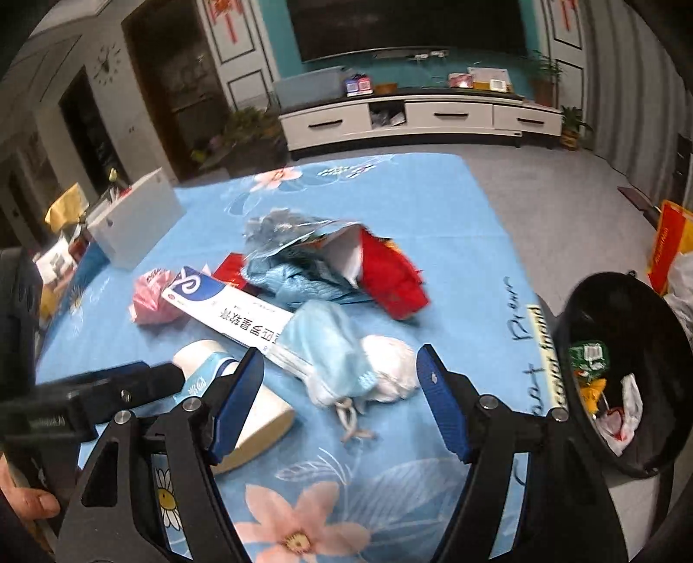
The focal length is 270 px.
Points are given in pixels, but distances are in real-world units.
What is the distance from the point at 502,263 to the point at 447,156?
271 millimetres

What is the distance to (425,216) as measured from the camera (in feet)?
0.98

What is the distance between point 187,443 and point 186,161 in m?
3.25

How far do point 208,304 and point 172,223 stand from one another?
37.5 cm

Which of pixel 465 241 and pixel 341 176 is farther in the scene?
pixel 341 176

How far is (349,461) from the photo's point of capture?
0.463ft

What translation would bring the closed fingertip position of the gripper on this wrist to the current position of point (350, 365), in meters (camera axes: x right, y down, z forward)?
(0.003, 0.009, 0.011)

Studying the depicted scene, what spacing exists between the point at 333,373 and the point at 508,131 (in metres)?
1.96

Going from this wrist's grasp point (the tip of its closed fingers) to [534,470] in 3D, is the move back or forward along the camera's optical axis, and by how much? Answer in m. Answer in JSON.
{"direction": "back", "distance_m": 0.078}

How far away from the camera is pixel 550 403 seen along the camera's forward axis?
0.13 meters

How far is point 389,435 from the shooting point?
149 millimetres

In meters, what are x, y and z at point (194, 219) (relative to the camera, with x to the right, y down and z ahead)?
(-0.284, -0.118, 0.441)

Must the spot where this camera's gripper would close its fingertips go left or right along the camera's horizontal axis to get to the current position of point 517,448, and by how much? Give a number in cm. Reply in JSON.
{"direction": "right", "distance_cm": 5.5}

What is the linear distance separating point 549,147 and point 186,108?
352.9 centimetres

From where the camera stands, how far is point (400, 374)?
5.93 inches

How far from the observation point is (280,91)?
145.7 cm

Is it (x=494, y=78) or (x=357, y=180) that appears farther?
(x=494, y=78)

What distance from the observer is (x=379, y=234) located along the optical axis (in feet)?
0.96

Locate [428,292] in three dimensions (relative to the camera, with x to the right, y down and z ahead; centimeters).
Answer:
(7.3, 1.0, 22.2)

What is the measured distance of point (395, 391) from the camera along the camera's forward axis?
152 mm

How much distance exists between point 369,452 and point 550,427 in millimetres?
117

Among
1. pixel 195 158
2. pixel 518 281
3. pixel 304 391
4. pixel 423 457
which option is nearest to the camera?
pixel 423 457

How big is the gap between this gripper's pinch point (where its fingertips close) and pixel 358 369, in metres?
0.02

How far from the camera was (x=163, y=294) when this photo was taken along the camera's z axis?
200 mm

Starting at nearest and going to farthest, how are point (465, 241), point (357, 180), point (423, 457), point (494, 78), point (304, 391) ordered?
point (423, 457)
point (304, 391)
point (465, 241)
point (357, 180)
point (494, 78)

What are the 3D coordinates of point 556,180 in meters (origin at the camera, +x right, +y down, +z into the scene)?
(1.197, -0.569, 1.057)

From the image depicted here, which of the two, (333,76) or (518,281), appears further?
(333,76)
